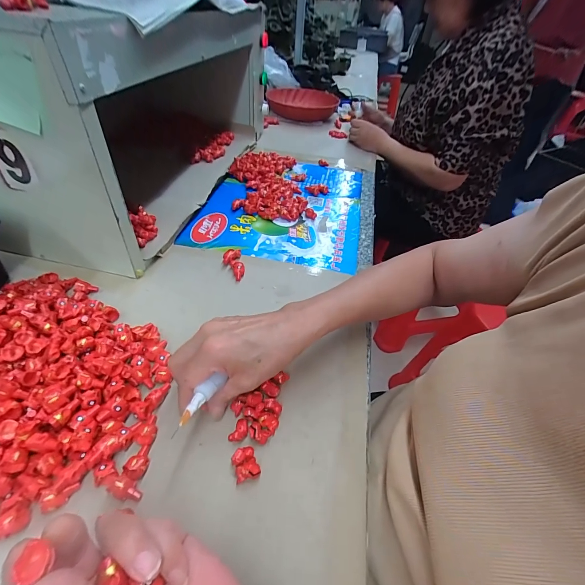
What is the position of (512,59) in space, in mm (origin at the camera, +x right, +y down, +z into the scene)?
(451, -479, 643)

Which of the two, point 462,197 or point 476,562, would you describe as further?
point 462,197

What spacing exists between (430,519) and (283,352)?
6.21 inches

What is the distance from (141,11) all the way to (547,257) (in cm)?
47.2

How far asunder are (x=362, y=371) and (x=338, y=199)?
40.1 centimetres

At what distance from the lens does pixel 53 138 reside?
1.056ft

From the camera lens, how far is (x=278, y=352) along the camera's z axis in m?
0.277

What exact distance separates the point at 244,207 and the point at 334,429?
16.52 inches

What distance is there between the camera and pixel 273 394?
0.320 metres

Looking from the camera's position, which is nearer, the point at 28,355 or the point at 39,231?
the point at 28,355

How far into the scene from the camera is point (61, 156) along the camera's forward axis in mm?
336

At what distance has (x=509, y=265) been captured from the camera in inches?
11.03

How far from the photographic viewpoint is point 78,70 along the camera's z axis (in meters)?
0.286

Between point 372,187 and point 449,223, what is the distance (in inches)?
12.65

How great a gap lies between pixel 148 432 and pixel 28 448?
0.089 meters

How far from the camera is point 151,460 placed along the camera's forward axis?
0.898 feet

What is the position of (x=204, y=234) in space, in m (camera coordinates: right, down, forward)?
(-0.148, -0.098, 0.528)

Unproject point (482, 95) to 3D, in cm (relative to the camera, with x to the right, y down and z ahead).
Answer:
(40.5, -42.0, 66.8)

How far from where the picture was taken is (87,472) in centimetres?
25.7

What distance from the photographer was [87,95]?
0.985 ft

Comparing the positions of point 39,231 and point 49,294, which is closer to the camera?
point 49,294

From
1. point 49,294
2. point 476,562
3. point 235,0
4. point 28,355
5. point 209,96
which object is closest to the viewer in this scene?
point 476,562

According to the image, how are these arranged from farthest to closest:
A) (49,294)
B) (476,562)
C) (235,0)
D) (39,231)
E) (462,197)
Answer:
(462,197)
(235,0)
(39,231)
(49,294)
(476,562)
